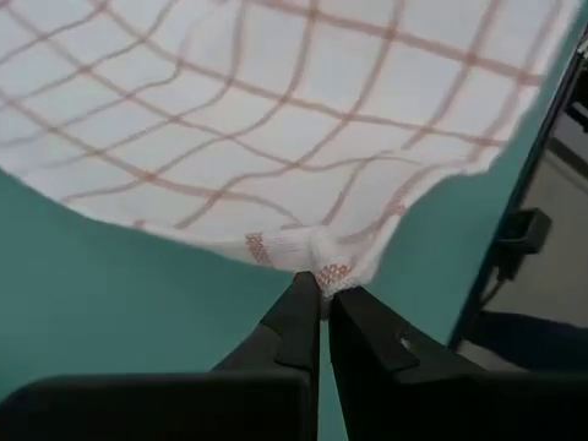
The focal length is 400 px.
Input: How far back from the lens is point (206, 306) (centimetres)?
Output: 37.1
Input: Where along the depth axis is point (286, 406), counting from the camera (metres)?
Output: 0.036
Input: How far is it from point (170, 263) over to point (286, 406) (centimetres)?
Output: 35.0
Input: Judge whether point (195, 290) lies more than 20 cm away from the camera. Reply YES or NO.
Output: YES
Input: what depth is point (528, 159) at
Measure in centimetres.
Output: 51.6
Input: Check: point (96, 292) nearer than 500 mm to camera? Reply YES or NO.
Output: YES
